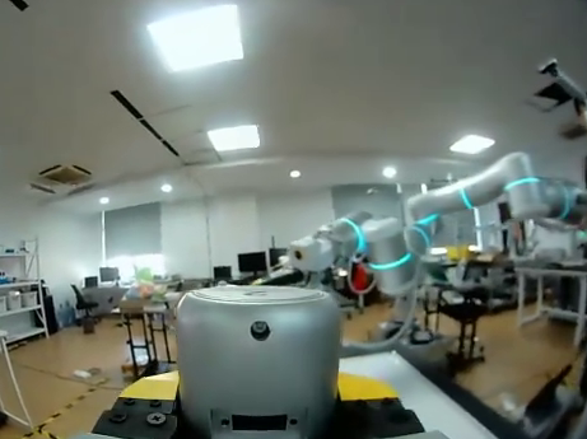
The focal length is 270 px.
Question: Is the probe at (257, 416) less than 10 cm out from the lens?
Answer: yes

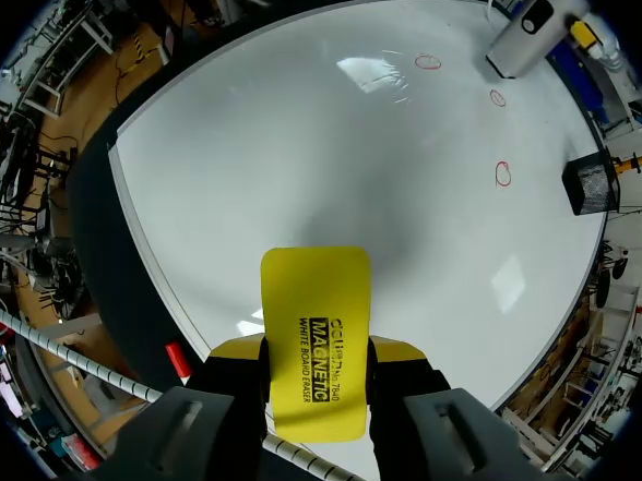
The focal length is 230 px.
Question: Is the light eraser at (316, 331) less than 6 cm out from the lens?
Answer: no

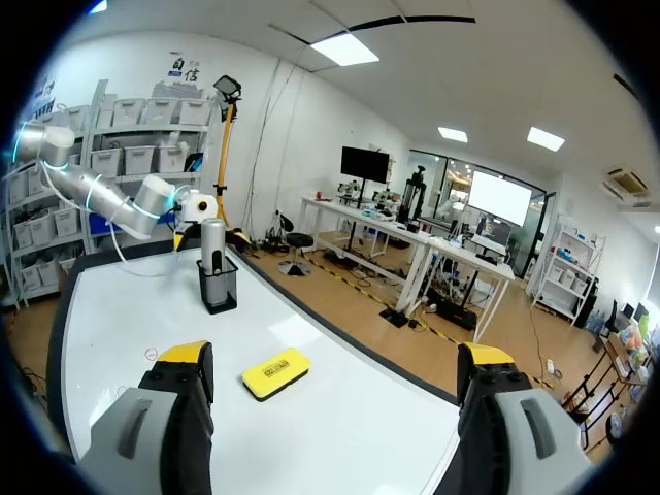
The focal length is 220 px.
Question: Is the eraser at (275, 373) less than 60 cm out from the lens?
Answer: yes

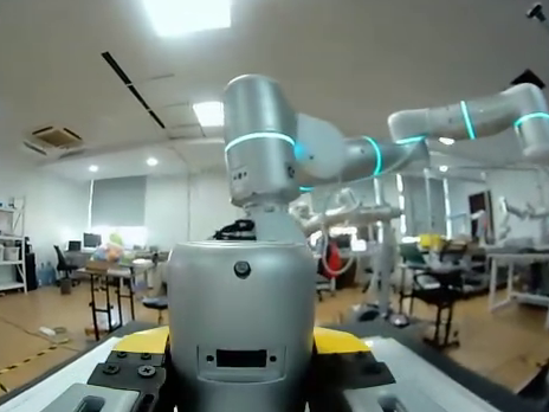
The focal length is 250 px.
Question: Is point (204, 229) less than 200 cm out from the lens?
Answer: no

